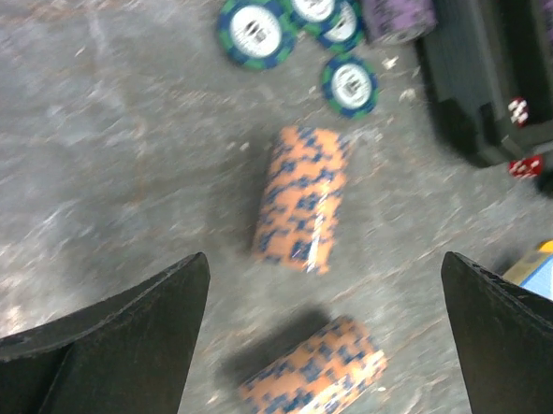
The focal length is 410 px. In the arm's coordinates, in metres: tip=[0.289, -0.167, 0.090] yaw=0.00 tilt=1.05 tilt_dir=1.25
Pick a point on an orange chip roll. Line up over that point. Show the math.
Orange chip roll: at (311, 384)
Where the gripper would land: (279, 261)
Gap right in the image ≈ 0.017 m
Gap up in the image ≈ -0.059 m
Image right, in the arm's axes = (cos(yaw), sin(yaw)) = (cos(0.00), sin(0.00)) = (1.000, 0.000)
Image up, in the arm's axes = (-sin(yaw), cos(yaw)) = (0.000, 1.000)
Move = gap right × image right + gap up × image up = 0.017 × (1.000, 0.000) + (-0.059) × (0.000, 1.000) = (0.017, -0.059) m
New position = tip + move = (0.289, -0.167) + (0.017, -0.059) = (0.306, -0.226) m
Length of the move = √(0.017² + (-0.059)²) = 0.061 m
Lined up already (within 0.02 m)? 0.061 ≥ 0.02, so no
